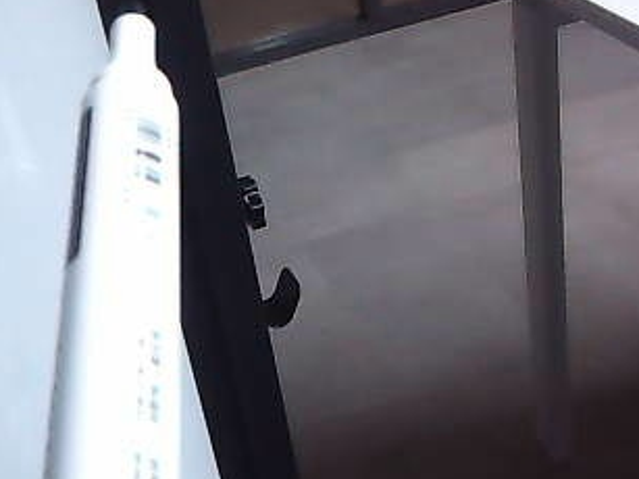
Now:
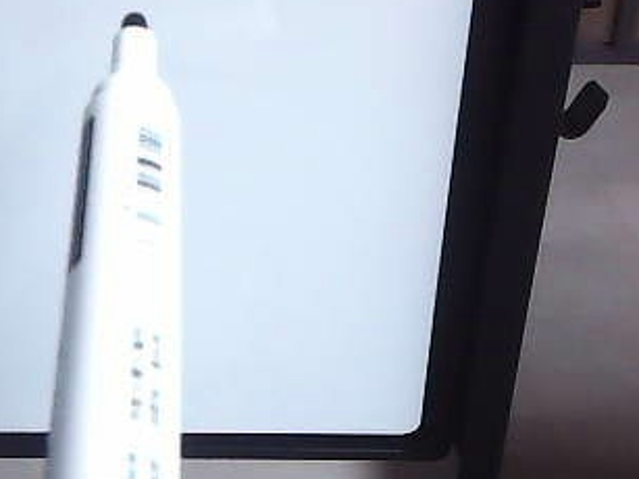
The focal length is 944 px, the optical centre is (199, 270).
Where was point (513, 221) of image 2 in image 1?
[257, 406]
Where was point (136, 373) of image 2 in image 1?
moved
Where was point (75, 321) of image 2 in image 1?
moved
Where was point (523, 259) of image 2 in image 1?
[277, 430]
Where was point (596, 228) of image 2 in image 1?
[395, 199]
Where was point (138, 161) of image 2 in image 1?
moved
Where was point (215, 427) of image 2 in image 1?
out of view
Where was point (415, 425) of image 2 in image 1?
out of view
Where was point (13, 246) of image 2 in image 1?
out of view
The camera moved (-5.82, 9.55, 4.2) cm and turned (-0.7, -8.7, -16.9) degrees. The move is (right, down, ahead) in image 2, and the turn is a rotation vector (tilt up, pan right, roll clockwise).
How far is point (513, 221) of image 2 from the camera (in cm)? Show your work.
In image 1: (257, 406)
Lens distortion: small
Without the rotation = (257, 406) rotated by (0.7, 8.7, 16.9) degrees = (359, 429)
Shift in y = 429 − 221 = 208 px
Pixels from centre = 429 − 270 = 159 px
Depth = (focal length × move down − pixels from centre × move ahead) / shift = (944 × 9.55 − 159 × 4.2) / 208 = (9015.2 − 667.8) / 208 = 8347.4 / 208 = 40.1 cm
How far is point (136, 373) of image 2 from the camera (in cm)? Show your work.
In image 1: it moved, so can't triangulate
Estimated depth ≈ 10.6 cm
